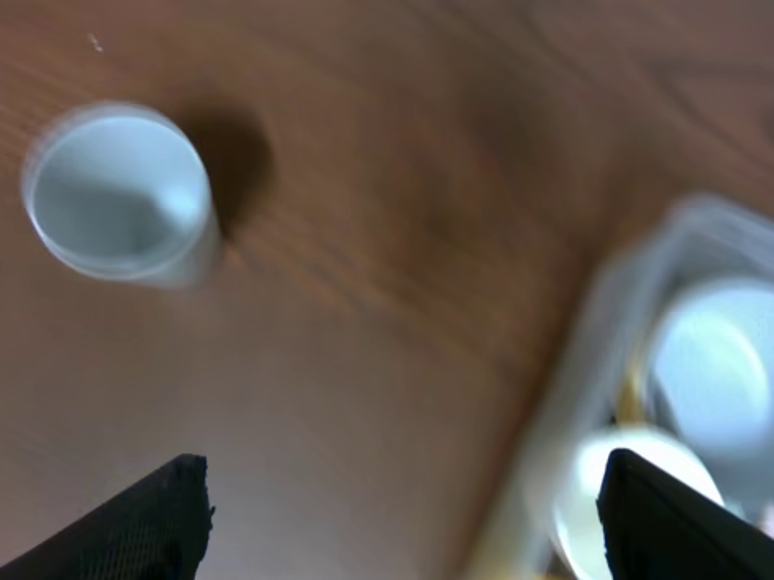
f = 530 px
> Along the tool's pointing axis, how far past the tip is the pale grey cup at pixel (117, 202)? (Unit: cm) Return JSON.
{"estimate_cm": 21.1}
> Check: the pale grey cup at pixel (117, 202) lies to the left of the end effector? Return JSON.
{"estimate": true}
